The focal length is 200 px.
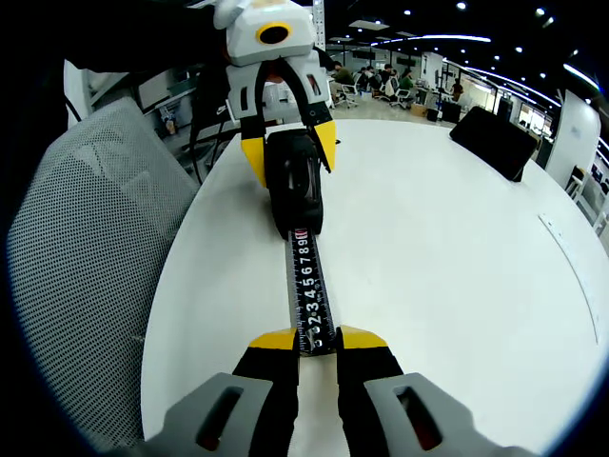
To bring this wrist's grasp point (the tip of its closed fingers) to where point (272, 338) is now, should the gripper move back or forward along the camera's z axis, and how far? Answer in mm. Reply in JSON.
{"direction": "back", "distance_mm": 40}

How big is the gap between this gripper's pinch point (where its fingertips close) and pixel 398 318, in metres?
0.058

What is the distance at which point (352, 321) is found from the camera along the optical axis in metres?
0.130

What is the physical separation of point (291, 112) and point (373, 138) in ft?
2.208

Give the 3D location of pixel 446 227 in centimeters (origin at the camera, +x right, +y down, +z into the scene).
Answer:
(14.8, -0.8, 18.7)

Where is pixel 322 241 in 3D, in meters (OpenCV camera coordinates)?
(0.010, 0.007, 0.184)

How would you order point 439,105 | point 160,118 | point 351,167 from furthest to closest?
point 439,105, point 160,118, point 351,167

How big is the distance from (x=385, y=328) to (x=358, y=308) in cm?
2.5

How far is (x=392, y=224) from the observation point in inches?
7.65

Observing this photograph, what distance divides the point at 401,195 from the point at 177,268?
10.38 inches

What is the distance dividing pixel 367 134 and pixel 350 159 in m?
0.145

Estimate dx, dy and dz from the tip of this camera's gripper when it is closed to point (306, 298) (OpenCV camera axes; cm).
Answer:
(-0.7, -1.8, 0.8)

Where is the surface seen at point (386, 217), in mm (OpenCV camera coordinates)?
(79, -17, 202)

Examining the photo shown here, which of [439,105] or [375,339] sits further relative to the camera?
[439,105]

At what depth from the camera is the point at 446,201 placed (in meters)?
0.218

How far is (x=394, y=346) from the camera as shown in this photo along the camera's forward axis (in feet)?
0.373

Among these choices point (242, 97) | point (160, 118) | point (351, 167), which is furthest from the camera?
point (160, 118)

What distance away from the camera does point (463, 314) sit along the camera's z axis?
11.9 cm

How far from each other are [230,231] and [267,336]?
0.457ft

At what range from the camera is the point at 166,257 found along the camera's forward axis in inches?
7.85

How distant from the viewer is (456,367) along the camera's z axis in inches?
3.62

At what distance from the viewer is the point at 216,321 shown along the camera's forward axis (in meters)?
0.132

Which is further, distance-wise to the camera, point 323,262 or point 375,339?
point 323,262

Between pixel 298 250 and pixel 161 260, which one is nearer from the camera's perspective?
pixel 298 250

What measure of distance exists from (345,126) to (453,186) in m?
0.300

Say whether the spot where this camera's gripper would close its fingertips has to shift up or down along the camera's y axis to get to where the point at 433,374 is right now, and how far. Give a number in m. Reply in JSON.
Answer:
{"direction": "down", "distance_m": 0.033}

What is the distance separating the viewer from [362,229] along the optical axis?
0.191m
